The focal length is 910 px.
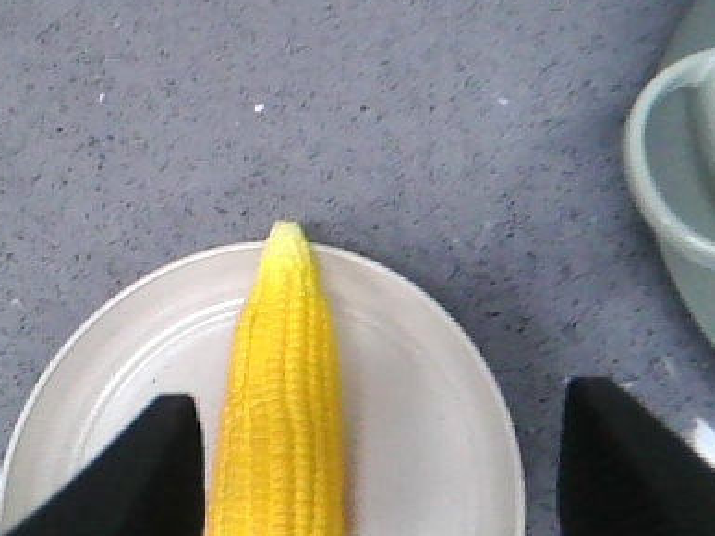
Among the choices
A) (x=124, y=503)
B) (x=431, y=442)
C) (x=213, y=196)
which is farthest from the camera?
(x=213, y=196)

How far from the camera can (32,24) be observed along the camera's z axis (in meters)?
0.438

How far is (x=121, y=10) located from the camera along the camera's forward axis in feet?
1.434

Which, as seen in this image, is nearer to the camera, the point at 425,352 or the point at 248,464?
the point at 248,464

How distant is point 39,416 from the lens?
36.0 cm

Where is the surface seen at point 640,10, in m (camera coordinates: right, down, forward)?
(0.132, -0.120, 0.416)

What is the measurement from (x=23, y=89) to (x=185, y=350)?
6.09 inches

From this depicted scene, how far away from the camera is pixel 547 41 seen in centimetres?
41.6

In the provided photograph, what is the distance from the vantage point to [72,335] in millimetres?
364

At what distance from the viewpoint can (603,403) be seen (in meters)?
0.109

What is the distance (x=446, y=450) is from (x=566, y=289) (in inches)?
3.36

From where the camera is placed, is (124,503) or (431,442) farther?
(431,442)

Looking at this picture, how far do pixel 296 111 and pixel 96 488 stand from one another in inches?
13.34

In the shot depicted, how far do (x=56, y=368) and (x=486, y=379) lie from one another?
16.7 cm

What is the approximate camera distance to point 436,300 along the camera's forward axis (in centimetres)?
38.7

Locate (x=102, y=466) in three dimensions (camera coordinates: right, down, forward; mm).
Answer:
(-26, 20, 95)

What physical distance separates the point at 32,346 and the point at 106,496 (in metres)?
0.326

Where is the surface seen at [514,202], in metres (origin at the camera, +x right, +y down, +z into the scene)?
(0.069, -0.029, 0.397)

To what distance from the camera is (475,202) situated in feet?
1.305

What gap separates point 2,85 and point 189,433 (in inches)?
14.40

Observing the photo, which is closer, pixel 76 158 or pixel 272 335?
pixel 272 335

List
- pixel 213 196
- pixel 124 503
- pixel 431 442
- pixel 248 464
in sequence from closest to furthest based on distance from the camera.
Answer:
pixel 124 503 < pixel 248 464 < pixel 431 442 < pixel 213 196

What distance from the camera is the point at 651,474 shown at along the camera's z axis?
0.092 metres
